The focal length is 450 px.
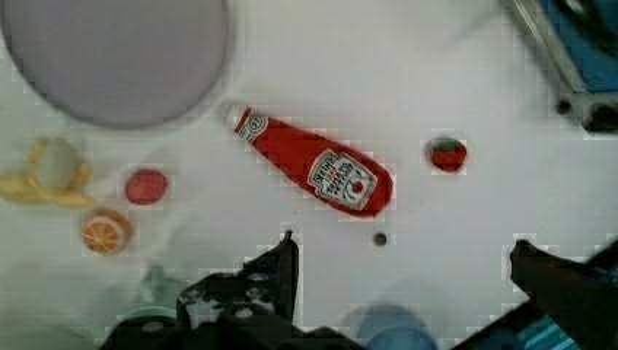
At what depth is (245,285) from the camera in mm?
117

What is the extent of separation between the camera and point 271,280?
12.0cm

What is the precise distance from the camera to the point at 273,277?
0.401ft

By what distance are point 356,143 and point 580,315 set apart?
1.174 feet

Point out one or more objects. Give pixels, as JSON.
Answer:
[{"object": "grey plate", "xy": [112, 56]}]

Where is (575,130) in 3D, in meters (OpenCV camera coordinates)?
(0.276, -0.042, 0.481)

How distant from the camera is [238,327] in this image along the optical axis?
9.5 centimetres

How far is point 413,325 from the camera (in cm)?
47.7

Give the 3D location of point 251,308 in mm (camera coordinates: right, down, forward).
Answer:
(-15, 32, 103)

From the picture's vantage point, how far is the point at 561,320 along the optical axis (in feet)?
0.463

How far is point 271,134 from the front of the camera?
0.443 meters

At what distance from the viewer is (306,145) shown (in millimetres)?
440
